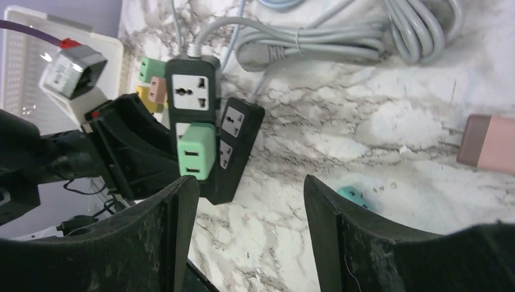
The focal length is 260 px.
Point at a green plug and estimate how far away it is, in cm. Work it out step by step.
Pixel: (152, 66)
Edge pixels: (150, 81), (154, 59)
Size in pixels = √((154 - 150)² + (81 - 59)²) = 22 px
True size ≈ 3.7 cm
Distance = focal length · true size / size in pixels = 260 · 3.7 / 22 = 43.7 cm
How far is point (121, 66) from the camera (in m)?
0.609
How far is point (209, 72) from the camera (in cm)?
24.3
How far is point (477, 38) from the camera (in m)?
0.221
